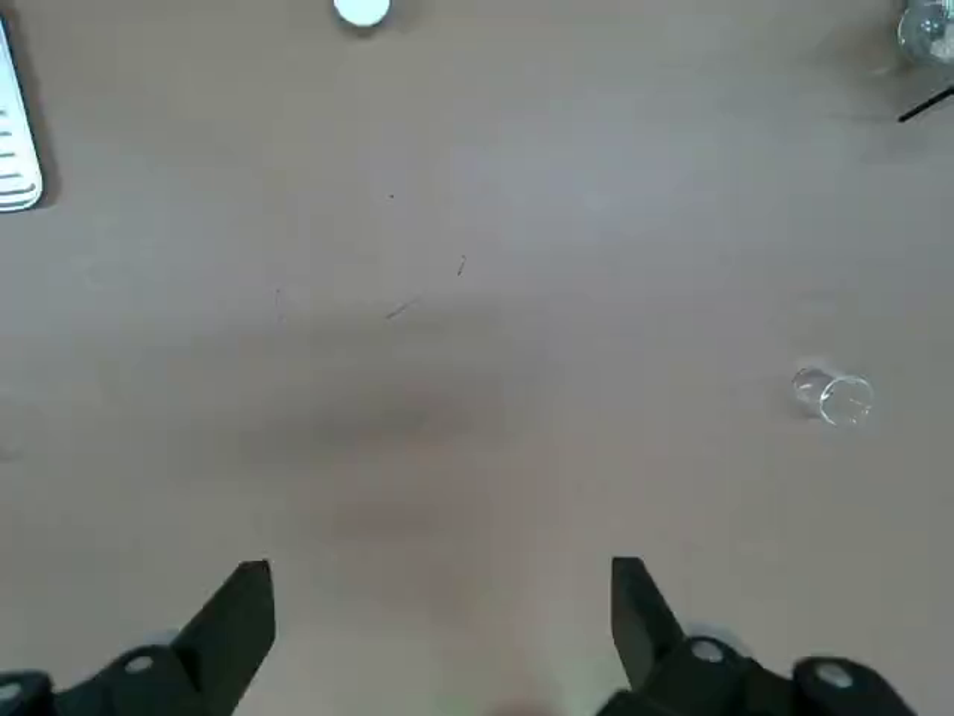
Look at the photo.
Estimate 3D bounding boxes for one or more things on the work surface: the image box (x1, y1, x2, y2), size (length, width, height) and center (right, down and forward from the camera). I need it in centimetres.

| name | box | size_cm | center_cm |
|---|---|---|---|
| clear glass cup | [793, 362, 874, 427] | [8.1, 5.4, 2.1] | [37.2, 4.0, 59.5] |

